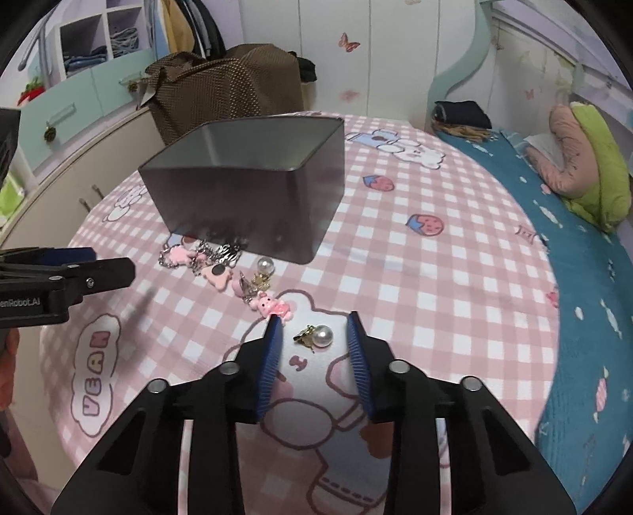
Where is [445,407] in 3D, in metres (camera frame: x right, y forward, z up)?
(0.043, 0.060, -0.046)

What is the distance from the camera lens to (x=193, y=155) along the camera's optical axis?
20.3 centimetres

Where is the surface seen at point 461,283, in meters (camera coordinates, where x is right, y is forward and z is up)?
(0.099, 0.140, -0.013)

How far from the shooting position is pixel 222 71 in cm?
59.8

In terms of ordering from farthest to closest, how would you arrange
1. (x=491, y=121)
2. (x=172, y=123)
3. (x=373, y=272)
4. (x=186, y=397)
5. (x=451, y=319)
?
(x=491, y=121) → (x=172, y=123) → (x=373, y=272) → (x=451, y=319) → (x=186, y=397)

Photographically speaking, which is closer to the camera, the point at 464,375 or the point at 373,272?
the point at 464,375

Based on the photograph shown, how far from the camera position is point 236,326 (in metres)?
0.13

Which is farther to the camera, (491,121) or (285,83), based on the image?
(491,121)

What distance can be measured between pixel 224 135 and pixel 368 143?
0.18m

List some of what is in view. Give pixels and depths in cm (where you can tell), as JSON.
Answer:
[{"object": "pearl-and-gold earring", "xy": [316, 336], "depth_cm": 12.0}, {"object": "grey metal tin", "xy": [253, 206], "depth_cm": 13.5}, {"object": "pink bunny charm", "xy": [273, 307]}, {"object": "pearl earring", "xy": [265, 264], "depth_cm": 15.3}]

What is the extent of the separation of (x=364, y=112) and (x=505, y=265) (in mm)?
1517

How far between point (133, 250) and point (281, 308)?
16.3 centimetres

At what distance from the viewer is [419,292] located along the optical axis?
0.14m

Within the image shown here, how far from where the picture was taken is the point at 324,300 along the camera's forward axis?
0.466 ft

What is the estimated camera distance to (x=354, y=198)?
0.673 feet

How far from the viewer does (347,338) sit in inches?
4.84

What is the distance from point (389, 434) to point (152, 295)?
0.17 meters

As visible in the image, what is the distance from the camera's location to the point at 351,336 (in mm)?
109
